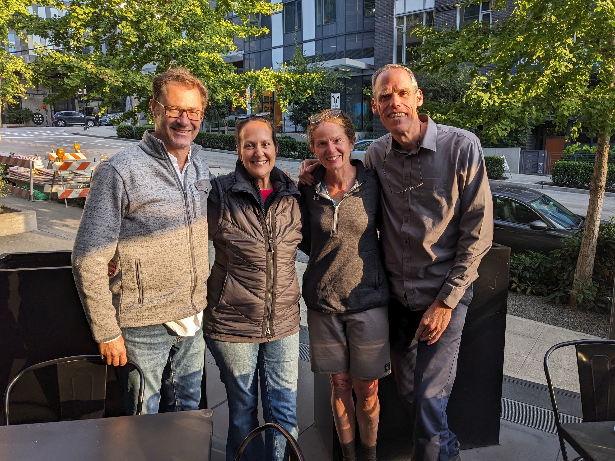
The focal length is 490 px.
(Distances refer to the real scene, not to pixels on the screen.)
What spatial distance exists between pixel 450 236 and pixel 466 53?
4500 mm

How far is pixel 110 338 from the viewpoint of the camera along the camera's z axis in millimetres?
2217

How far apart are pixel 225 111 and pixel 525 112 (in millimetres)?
27849

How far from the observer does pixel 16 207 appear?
11391 mm

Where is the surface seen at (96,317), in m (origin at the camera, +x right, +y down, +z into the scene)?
(-0.93, 0.38, 2.17)

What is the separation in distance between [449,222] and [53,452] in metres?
1.96

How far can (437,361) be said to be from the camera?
2.50 m

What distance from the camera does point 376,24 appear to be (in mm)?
28375

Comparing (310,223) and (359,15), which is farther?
(359,15)

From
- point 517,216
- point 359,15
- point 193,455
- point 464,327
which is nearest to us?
point 193,455

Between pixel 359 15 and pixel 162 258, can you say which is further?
pixel 359 15

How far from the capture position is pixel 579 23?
504 centimetres

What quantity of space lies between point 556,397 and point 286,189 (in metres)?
2.76

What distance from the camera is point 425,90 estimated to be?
23297mm

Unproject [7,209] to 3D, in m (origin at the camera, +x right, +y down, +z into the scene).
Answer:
(-5.98, -0.41, 9.80)

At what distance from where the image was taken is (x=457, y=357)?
280 cm

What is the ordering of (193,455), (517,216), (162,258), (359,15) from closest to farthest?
1. (193,455)
2. (162,258)
3. (517,216)
4. (359,15)

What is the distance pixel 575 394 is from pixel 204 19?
27.6 feet

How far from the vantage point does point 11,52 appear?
1112cm

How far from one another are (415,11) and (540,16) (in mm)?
23503

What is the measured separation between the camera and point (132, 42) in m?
8.84

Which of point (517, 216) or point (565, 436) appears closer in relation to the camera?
point (565, 436)

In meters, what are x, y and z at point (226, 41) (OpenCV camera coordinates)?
(-1.59, -3.73, 9.69)
